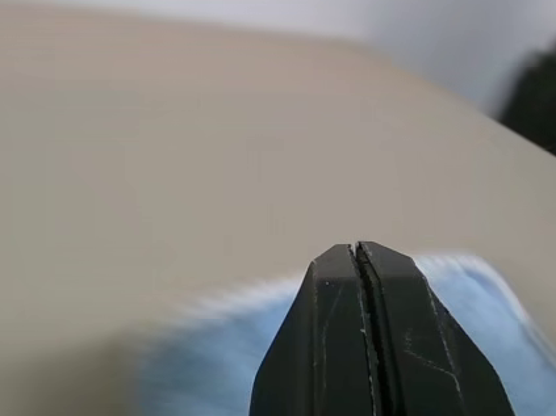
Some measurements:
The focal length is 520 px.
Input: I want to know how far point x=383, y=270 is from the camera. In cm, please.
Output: 8 centimetres
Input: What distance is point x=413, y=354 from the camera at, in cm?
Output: 6 centimetres
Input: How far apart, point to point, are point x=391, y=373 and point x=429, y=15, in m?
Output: 0.86 metres
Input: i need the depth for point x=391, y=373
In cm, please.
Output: 6 centimetres
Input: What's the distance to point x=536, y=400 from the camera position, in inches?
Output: 9 inches
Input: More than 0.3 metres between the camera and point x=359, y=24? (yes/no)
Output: Yes
